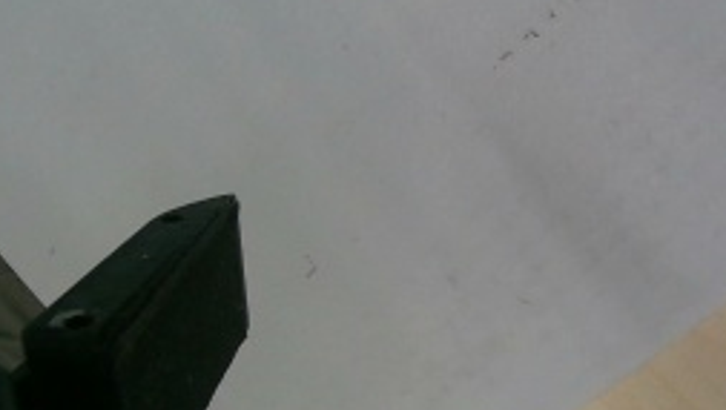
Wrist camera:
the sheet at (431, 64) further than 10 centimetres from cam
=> yes
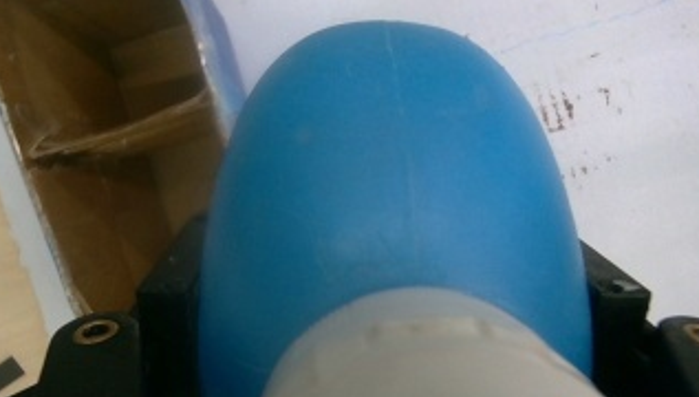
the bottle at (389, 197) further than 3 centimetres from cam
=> yes
